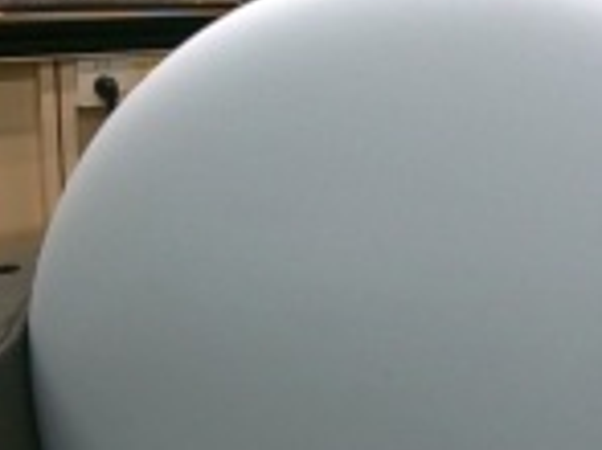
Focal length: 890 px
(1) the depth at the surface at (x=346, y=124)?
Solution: Approximately 76 mm.
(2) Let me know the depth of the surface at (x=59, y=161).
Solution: Approximately 1552 mm.
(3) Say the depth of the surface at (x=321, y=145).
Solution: Approximately 76 mm.
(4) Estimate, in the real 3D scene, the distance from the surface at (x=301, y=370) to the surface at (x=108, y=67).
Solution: Approximately 1529 mm.
